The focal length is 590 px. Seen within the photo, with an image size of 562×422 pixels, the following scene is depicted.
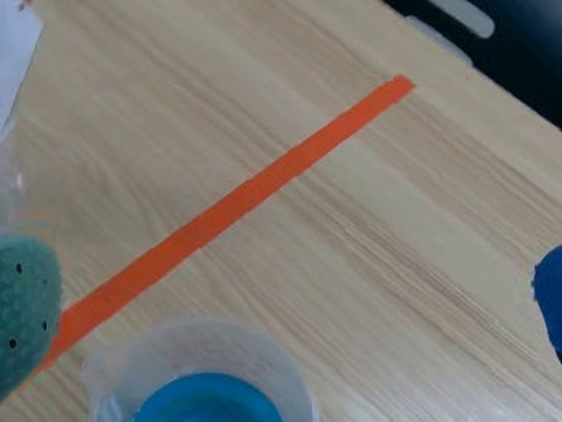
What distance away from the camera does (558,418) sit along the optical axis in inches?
13.78

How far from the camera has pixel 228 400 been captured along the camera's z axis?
1.042ft

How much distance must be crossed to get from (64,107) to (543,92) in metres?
0.479

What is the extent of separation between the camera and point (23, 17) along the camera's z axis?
0.311 metres

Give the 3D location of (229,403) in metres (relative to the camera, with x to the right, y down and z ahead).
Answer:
(-0.027, 0.104, 0.318)

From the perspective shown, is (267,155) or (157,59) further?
(157,59)

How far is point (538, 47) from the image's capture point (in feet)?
2.008

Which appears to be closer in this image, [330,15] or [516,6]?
[330,15]

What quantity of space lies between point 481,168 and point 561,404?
19.4 centimetres

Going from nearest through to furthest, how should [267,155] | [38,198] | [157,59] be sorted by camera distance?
[38,198] < [267,155] < [157,59]

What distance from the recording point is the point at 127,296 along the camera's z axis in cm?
37.0

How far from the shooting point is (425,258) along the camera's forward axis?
408mm

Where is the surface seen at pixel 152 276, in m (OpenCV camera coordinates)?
(-0.079, 0.041, 0.379)

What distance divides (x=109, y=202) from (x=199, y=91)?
121 millimetres

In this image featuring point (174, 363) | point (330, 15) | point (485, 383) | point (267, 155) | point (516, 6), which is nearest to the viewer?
point (174, 363)

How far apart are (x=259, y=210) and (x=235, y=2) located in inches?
8.78

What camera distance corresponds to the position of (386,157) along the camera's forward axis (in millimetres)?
458

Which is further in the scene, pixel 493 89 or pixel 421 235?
pixel 493 89

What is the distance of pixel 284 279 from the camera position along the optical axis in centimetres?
38.7

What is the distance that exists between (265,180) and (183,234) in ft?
0.240

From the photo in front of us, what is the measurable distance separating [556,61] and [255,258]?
1.361ft

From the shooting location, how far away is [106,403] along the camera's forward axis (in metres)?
0.253

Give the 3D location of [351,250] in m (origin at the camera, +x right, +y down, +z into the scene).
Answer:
(0.049, 0.028, 0.406)
